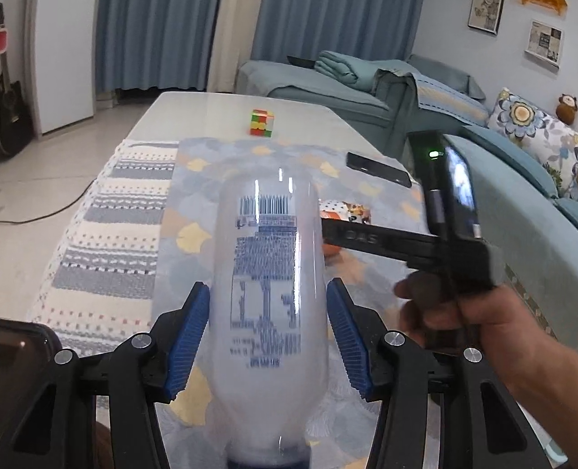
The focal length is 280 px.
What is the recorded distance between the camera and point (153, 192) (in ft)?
1.282

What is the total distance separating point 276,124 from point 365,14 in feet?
6.599

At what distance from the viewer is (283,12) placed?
5.300 ft

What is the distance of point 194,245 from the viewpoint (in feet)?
1.059

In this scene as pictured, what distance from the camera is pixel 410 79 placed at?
3.709 feet

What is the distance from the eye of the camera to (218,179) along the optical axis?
439mm

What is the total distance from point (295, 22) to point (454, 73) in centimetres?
130.4

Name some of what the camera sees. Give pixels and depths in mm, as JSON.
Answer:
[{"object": "patterned tablecloth", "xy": [198, 173], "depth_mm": 447}]

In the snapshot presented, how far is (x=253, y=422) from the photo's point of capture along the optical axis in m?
0.100

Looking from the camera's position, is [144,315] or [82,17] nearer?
[144,315]

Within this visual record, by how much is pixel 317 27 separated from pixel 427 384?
2.398 metres

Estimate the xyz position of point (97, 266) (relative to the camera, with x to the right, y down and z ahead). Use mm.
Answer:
(-220, 41, 263)

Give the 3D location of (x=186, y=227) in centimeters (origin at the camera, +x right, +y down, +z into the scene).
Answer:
(-13.3, -0.8, 34.3)

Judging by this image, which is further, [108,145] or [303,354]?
[108,145]

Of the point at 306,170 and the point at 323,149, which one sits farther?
the point at 323,149

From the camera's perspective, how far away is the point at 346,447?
17.8 centimetres

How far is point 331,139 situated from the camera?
743mm

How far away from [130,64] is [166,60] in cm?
29.1
